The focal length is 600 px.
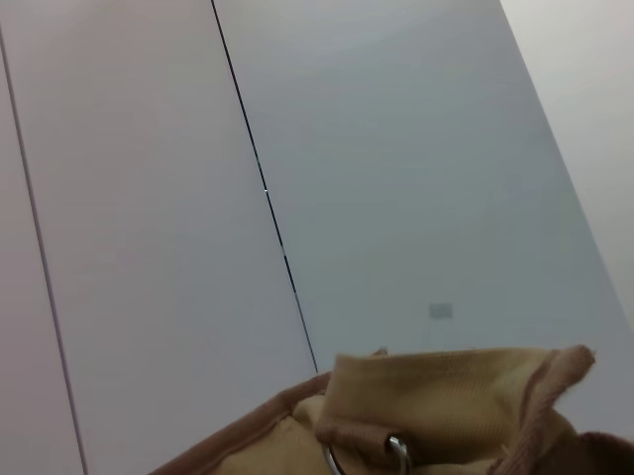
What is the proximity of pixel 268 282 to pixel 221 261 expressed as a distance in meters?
0.093

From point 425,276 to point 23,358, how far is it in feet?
1.579

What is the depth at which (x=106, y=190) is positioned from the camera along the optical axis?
64.9cm

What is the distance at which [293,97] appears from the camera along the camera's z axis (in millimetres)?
907

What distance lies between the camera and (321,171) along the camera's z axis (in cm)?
87.3

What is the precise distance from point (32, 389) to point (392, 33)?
63.1 centimetres

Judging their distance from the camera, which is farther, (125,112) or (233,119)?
(233,119)

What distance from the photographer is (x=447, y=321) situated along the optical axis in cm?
76.9

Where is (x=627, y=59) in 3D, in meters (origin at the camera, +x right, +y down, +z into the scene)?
(0.679, -0.388, 1.304)

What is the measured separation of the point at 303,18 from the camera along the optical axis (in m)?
0.913

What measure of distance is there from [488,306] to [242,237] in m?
0.332

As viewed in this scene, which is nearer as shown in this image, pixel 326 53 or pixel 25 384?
pixel 25 384

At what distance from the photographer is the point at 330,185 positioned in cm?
86.4

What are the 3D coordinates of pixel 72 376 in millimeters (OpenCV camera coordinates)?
(-210, 121, 539)

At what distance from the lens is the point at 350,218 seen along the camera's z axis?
84.5 centimetres

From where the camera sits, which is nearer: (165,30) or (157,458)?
(157,458)

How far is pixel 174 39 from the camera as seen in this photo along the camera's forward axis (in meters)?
0.862
